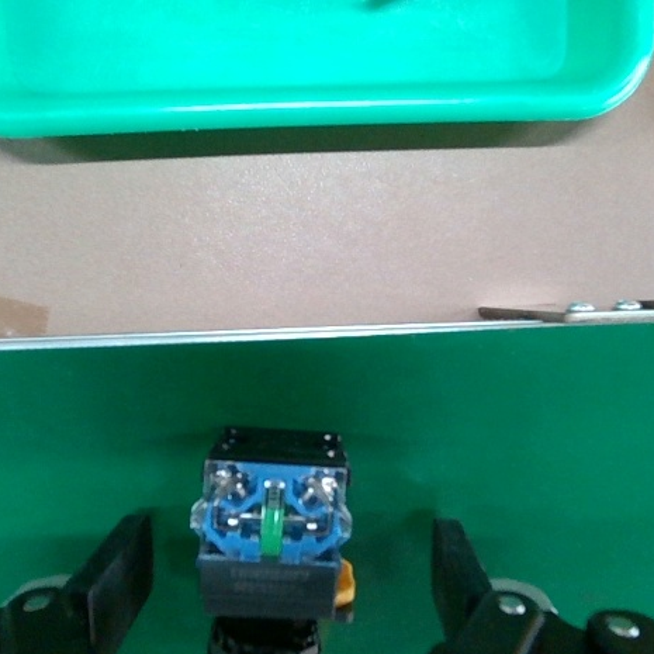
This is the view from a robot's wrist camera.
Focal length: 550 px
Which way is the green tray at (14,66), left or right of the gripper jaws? Left.
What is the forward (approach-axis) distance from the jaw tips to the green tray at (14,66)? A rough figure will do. 5 cm.
